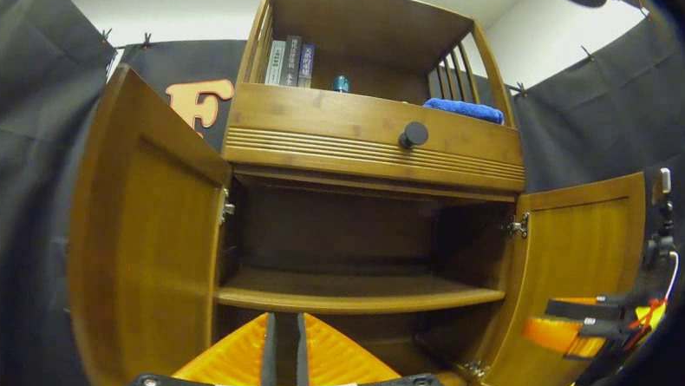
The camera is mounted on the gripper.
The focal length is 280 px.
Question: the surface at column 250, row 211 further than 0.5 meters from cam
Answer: No.

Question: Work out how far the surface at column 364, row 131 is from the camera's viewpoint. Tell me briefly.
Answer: The camera is 0.149 meters from the surface at column 364, row 131.

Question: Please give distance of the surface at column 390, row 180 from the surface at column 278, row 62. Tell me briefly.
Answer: roughly 0.164 meters

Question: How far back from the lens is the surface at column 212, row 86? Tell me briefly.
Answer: 0.325 meters, roughly.

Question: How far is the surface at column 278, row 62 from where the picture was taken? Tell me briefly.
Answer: It's 0.219 meters away.

